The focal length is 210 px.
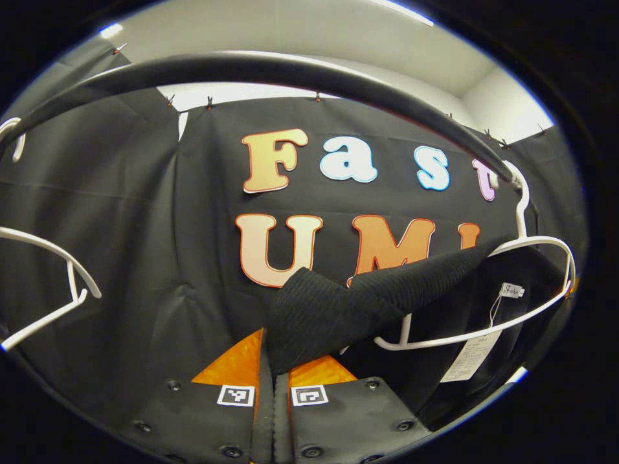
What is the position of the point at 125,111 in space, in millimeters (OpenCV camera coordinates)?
(-662, -545, 409)

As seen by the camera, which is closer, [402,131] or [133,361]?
[133,361]

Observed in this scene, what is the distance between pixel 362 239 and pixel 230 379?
795 millimetres

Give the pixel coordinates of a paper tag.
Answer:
(471, 358)

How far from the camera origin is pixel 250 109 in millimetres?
902

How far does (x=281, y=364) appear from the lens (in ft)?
0.301

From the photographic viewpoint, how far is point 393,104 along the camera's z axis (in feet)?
0.280

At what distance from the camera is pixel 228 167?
33.94 inches

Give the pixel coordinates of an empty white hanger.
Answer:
[39, 242]

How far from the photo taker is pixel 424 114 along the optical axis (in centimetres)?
9.1

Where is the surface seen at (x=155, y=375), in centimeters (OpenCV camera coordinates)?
(-59.9, 68.8, 46.8)

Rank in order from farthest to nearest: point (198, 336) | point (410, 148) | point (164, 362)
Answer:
point (410, 148)
point (198, 336)
point (164, 362)

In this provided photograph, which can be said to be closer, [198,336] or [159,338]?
[159,338]

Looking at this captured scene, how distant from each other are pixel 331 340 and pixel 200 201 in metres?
0.932

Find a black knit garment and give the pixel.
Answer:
(327,316)

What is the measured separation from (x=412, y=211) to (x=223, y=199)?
854mm

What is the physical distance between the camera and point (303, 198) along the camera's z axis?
0.844 metres

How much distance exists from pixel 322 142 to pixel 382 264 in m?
0.664

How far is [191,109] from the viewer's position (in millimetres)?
880

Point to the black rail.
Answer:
(261, 67)

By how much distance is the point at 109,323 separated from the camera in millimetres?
367
